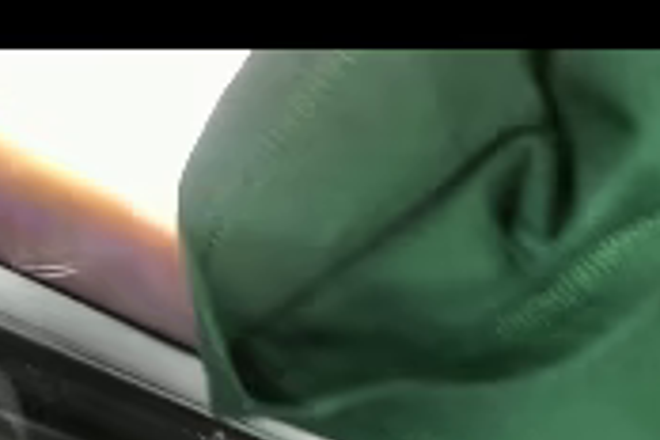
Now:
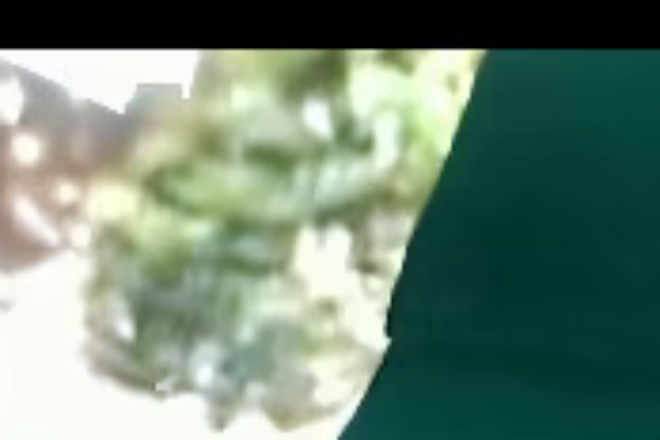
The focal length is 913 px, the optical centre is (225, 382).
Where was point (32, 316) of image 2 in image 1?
out of view
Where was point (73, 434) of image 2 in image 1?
out of view
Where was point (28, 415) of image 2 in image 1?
out of view
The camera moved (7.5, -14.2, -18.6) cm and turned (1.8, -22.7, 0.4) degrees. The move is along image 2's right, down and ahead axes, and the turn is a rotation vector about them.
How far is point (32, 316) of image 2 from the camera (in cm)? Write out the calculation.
Match in image 1: out of view, so can't triangulate
Depth by eye ≈ 29.4 cm
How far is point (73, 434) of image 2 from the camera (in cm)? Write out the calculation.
Match in image 1: out of view, so can't triangulate
Depth by eye ≈ 31.3 cm
